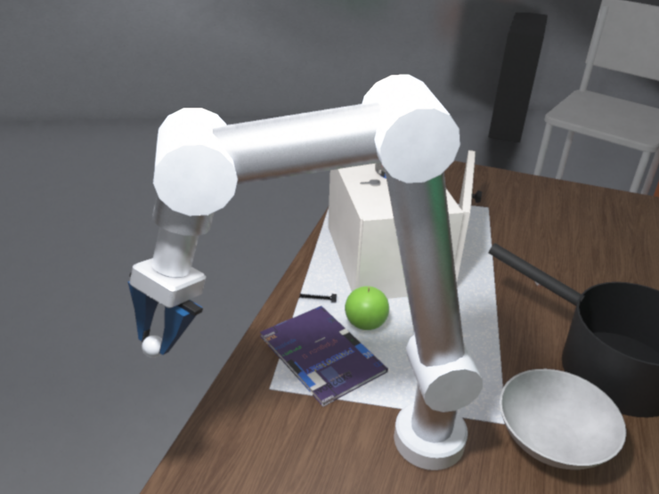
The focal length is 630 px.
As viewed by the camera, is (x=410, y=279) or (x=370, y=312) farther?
(x=370, y=312)

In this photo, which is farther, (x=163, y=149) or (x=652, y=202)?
(x=652, y=202)

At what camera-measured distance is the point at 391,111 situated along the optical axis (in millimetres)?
588

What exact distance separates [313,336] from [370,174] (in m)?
0.336

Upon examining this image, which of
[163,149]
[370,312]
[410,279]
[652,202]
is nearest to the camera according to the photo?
[163,149]

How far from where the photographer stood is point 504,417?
0.900m

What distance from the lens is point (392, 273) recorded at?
3.810ft

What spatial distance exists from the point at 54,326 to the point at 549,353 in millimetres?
1626

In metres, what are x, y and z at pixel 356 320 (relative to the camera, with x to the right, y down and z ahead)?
(0.047, 0.127, 1.086)

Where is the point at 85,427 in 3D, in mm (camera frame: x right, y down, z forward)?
(-675, 499, 1759)

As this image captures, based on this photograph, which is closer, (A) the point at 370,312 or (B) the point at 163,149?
(B) the point at 163,149

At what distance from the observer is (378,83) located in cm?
63.8

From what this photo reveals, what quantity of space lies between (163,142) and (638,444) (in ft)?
2.638

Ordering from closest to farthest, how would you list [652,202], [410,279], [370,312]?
1. [410,279]
2. [370,312]
3. [652,202]

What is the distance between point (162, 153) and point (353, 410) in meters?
0.543

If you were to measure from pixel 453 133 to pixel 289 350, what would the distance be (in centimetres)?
57.5

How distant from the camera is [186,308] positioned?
0.684 meters

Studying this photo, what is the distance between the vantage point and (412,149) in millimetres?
595

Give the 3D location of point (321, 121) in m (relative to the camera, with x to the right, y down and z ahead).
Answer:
(-0.008, -0.121, 0.608)

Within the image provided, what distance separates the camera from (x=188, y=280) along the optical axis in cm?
68.1

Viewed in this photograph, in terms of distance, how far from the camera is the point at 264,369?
1.037 meters

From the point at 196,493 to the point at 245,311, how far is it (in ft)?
4.396

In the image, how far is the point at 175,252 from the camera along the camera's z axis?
2.168ft
